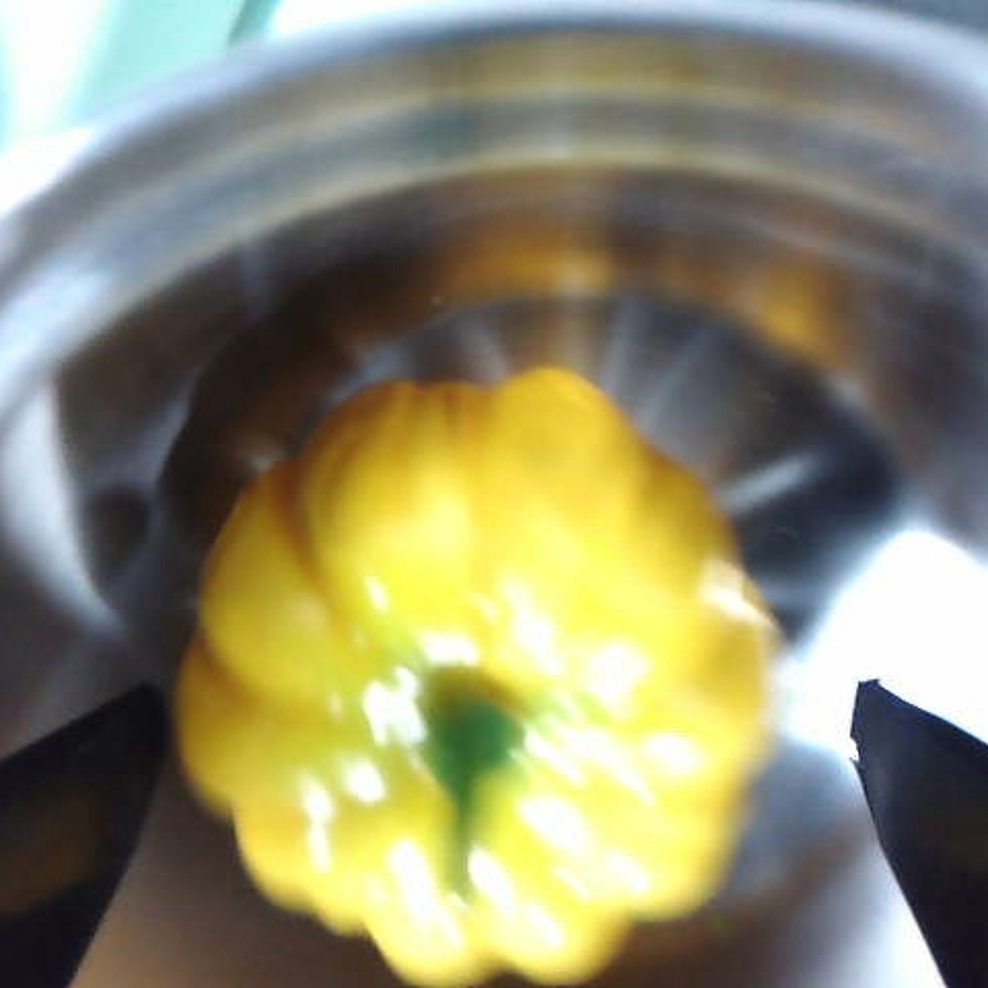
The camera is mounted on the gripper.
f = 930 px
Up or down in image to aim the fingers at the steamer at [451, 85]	Up
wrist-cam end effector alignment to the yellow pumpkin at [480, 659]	Left 0.004 meters, then up 0.011 meters
